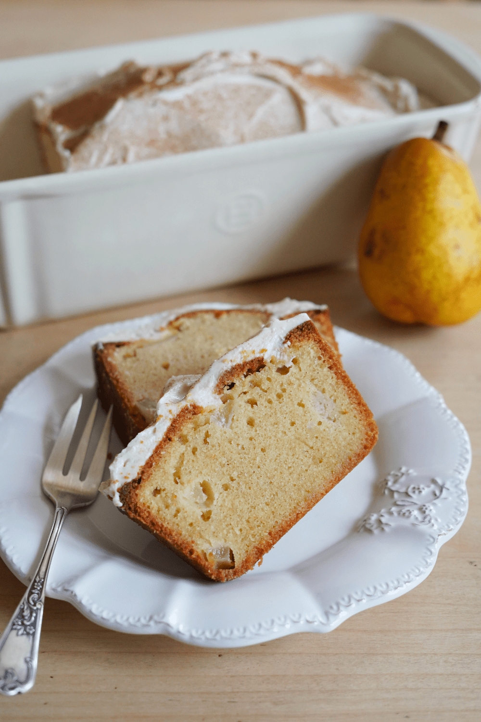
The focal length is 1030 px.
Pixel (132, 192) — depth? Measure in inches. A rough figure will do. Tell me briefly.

About 18 inches.

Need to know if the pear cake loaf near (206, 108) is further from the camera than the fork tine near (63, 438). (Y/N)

Y

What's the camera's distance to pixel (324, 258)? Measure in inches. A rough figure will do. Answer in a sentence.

The depth is 21 inches.

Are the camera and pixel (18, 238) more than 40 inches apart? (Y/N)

N

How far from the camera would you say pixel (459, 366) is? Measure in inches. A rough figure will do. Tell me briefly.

Looks like 20 inches.

